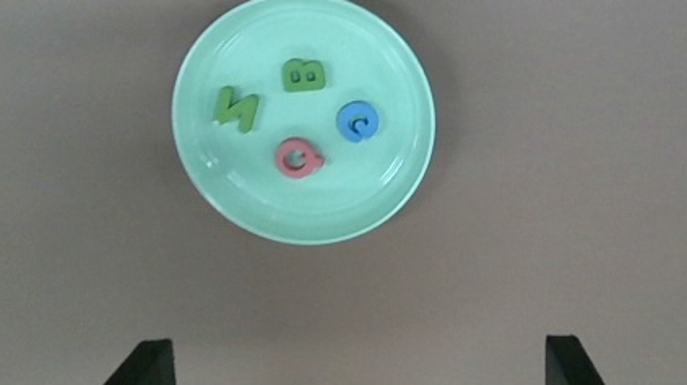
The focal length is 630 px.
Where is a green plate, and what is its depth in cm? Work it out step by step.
Pixel: (270, 77)
Edges: (172, 118), (434, 118)
Size in pixels = 434 − 172 = 262 px
Physical size ≈ 19.8 cm
Depth = focal length × physical size / size in pixels = 630 × 19.8 / 262 = 47.6 cm
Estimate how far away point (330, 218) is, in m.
0.507
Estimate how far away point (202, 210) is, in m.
0.523
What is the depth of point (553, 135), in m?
0.499
